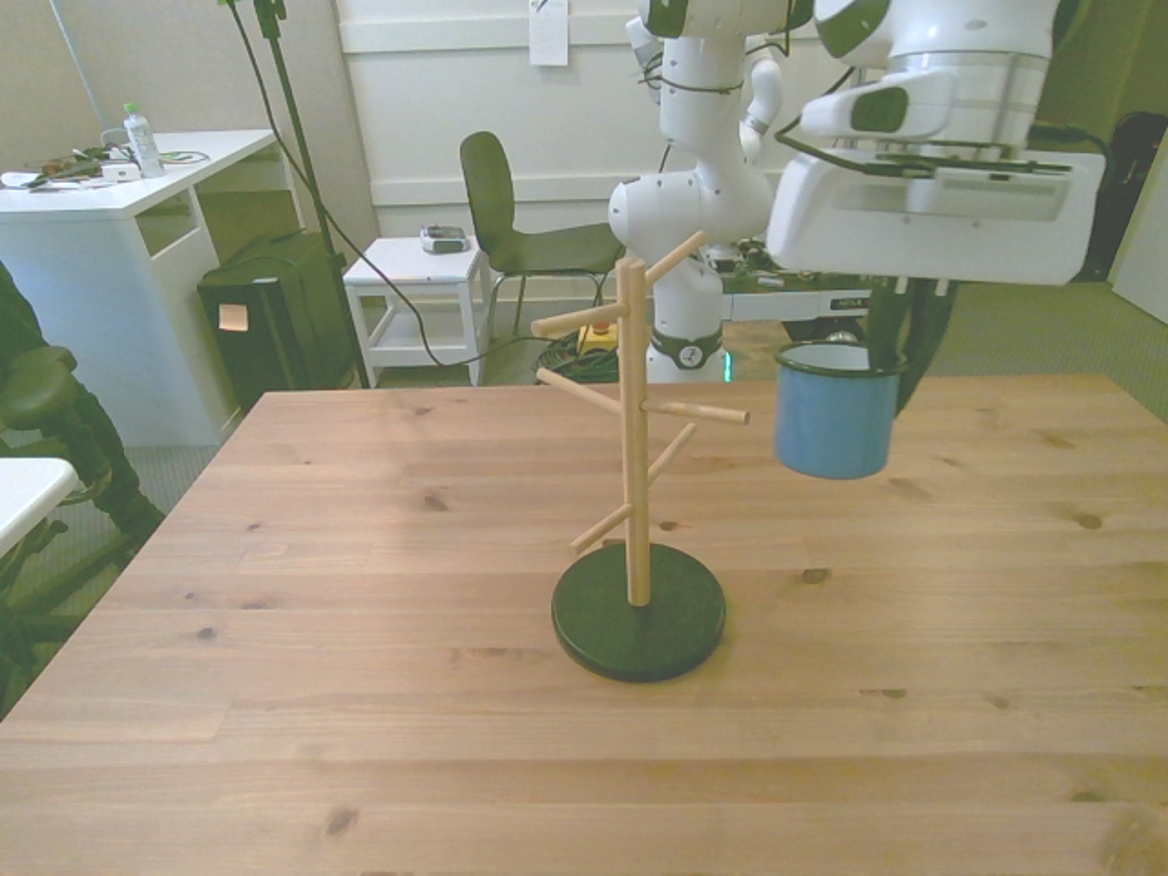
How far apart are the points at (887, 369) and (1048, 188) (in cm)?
14.1
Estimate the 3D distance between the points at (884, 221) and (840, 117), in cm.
7.3
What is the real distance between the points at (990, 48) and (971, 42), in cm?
1.0
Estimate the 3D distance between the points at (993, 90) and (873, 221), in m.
0.089
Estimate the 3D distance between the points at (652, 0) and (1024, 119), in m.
0.508
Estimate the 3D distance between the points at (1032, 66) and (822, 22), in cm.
14.8
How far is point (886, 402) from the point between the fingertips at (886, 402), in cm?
1.3
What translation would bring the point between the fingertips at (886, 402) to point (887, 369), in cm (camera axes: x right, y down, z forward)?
-0.8, -2.2, -2.2
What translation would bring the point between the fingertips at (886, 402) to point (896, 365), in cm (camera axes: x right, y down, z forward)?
-0.2, -2.4, -2.3
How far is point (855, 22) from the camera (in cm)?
45.1
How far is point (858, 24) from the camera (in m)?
0.450
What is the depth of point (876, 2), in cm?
43.1
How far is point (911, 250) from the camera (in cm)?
45.0
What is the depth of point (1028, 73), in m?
0.390
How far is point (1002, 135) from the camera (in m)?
0.401
